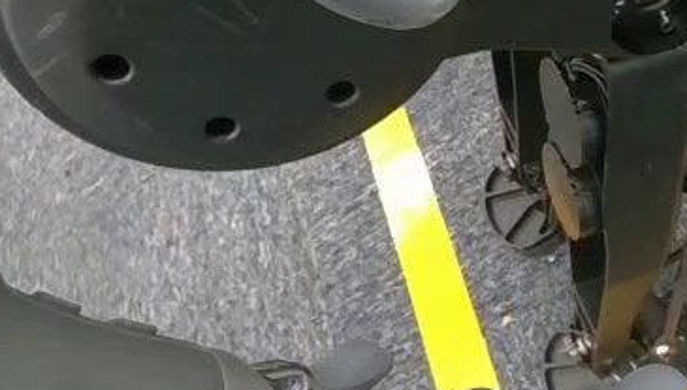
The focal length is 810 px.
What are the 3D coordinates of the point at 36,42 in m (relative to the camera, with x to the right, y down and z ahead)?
(-0.068, -0.035, 0.196)

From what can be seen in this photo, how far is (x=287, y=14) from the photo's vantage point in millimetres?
207

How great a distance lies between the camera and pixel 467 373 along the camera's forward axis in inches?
29.47

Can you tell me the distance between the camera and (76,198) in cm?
136.3

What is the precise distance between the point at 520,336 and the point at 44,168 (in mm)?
1014

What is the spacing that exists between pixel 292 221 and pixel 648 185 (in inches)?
24.95

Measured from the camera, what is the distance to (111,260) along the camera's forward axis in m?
1.219

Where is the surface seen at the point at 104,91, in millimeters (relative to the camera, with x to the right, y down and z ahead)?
(-57, -25, 210)

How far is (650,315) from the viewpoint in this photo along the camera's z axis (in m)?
0.533

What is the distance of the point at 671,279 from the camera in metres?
0.498

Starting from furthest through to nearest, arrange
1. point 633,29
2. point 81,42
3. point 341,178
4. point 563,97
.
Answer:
point 341,178 → point 563,97 → point 633,29 → point 81,42

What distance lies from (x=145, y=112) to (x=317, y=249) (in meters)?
0.738

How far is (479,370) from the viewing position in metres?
0.743

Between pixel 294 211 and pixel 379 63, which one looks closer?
pixel 379 63

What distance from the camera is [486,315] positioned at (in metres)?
0.762

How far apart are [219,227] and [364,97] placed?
872 millimetres

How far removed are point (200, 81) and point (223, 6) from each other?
2.3cm

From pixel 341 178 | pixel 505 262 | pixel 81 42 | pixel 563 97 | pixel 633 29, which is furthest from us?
pixel 341 178

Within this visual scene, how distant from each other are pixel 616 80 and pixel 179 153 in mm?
200

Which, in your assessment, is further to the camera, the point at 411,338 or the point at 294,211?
the point at 294,211

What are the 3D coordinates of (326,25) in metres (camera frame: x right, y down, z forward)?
(-0.004, -0.044, 0.212)

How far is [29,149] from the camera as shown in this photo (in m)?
1.552

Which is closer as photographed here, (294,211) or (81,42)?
(81,42)
